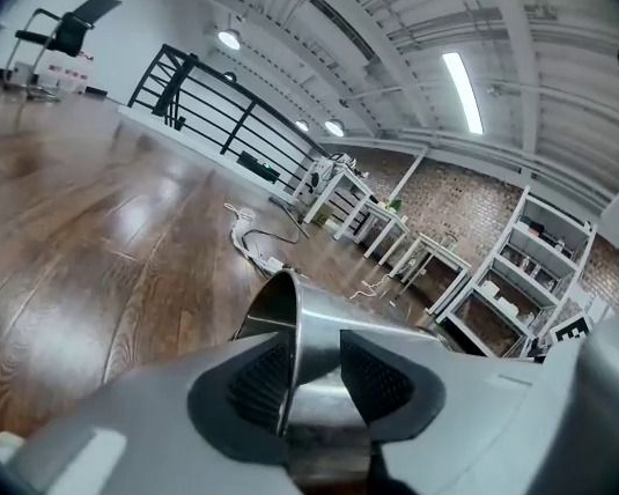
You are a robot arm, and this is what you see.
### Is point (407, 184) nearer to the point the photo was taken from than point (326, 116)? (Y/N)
Y

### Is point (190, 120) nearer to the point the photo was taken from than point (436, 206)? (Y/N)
N

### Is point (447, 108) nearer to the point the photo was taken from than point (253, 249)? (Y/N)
N

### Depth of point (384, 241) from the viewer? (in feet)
Approximately 10.7 feet

